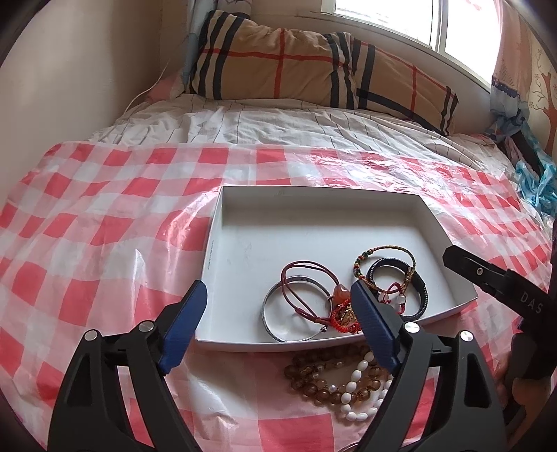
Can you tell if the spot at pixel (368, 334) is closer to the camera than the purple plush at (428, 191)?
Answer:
I don't see the purple plush anywhere in the frame.
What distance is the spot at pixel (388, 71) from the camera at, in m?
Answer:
0.609 meters
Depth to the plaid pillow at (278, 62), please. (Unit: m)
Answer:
0.588 meters
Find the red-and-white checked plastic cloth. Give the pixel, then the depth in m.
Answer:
(104, 243), 0.202 meters
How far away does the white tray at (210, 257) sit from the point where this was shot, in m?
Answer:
0.193 meters
